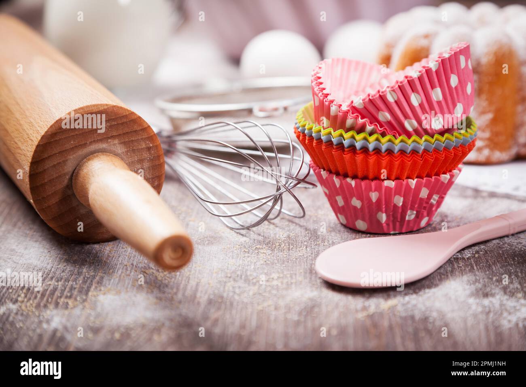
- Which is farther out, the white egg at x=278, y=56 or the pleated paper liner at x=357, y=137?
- The white egg
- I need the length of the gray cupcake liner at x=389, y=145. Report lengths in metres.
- Approximately 0.066 m
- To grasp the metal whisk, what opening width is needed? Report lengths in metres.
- Approximately 0.051 m
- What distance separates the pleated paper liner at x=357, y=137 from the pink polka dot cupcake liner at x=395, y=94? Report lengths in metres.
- Approximately 0.021 m
